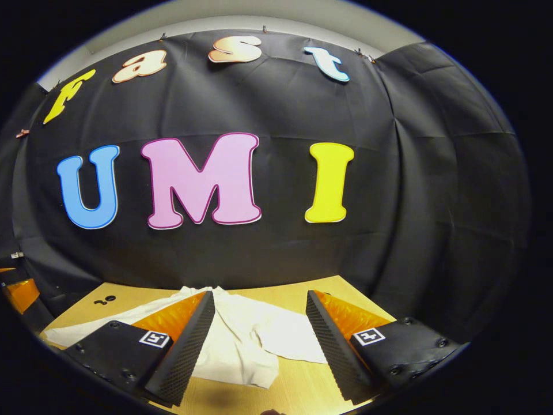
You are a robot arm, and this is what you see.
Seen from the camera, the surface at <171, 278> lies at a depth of 60 centimetres.
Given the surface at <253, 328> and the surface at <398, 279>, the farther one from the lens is the surface at <398, 279>.
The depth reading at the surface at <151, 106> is 43 centimetres.
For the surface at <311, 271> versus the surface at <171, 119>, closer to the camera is the surface at <171, 119>.
